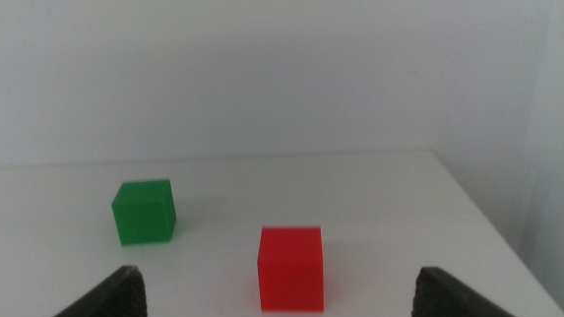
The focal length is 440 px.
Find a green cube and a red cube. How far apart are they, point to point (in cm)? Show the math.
Green cube: pixel (144, 211), depth ≈ 44.7 cm
Red cube: pixel (290, 246), depth ≈ 35.2 cm
Gap in the image plane ≈ 14.0 cm
Depth gap = 44.7 − 35.2 = 9.5 cm
Total distance = √(gap in the image plane² + depth gap²) = √(14.0² + 9.5²) = 16.9 cm
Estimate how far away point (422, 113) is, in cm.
61.7
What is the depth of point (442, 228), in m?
0.46
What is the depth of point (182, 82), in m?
0.61
